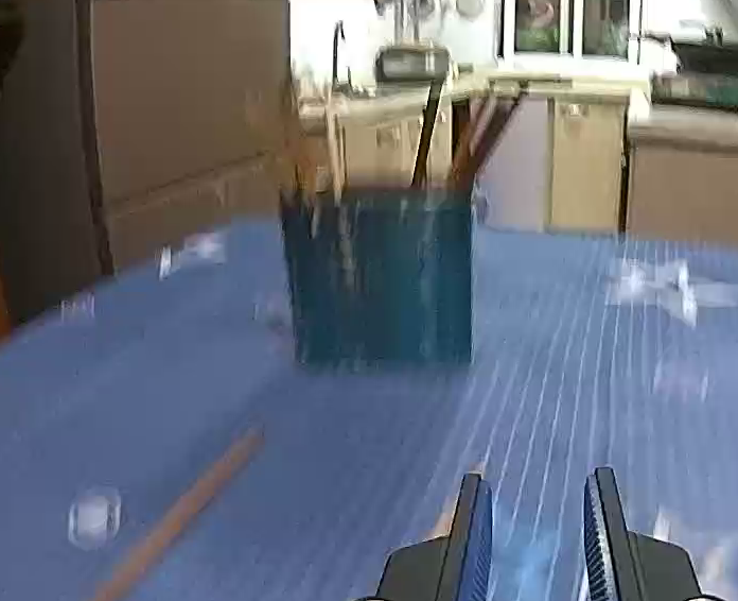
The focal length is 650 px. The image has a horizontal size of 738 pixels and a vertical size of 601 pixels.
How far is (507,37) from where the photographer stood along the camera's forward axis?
3436 mm

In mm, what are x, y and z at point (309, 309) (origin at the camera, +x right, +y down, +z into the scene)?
(-48, 7, 515)

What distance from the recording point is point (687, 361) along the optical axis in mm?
481

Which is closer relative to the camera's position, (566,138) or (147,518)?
(147,518)

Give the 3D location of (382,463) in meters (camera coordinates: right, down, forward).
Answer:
(0.006, 0.101, 0.400)

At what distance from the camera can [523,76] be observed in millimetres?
3227

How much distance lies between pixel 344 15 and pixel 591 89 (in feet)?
4.064

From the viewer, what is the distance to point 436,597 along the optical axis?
84mm

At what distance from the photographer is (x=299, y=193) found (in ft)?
1.608

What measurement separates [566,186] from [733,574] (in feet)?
9.698

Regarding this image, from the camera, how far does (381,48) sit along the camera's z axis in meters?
3.299

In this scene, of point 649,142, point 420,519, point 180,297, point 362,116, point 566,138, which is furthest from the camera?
point 566,138

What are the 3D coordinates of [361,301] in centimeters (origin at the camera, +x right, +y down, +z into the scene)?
(-0.6, 0.0, 49.8)

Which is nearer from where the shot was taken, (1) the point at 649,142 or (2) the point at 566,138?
(1) the point at 649,142

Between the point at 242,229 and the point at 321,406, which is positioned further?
the point at 242,229

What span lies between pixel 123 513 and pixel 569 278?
1.670ft

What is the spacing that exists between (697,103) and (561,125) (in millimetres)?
1064

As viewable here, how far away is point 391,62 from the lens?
320.4cm

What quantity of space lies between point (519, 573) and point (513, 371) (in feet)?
0.725

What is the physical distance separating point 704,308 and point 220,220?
0.954 m

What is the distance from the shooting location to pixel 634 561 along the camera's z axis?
0.280 ft

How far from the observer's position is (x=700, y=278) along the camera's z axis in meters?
0.657

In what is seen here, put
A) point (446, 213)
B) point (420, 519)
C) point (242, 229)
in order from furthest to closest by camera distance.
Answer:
1. point (242, 229)
2. point (446, 213)
3. point (420, 519)
